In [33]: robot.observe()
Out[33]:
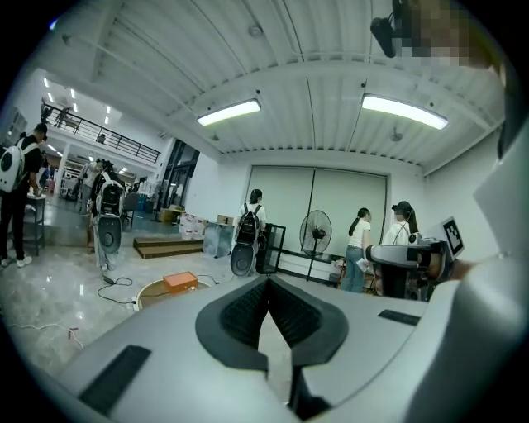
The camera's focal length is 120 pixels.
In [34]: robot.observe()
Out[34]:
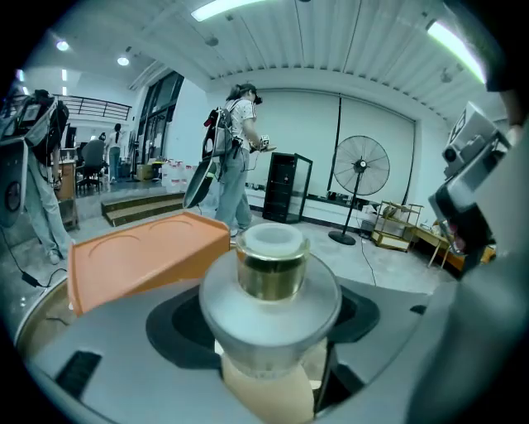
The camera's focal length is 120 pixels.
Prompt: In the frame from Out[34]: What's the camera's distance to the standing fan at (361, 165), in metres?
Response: That's 1.36 m.

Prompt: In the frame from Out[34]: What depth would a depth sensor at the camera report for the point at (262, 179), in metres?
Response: I'd say 2.50 m.

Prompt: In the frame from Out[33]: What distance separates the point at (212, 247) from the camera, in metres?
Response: The point at (212, 247) sits about 2.84 m away.

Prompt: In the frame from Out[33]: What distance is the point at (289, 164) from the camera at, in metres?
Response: Around 3.07 m.

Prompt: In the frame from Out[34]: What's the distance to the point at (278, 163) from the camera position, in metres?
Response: 1.97 m from the camera.

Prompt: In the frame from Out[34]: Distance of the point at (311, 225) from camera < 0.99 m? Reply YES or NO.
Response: NO

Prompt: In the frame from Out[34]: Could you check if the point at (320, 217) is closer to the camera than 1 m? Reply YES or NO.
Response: NO

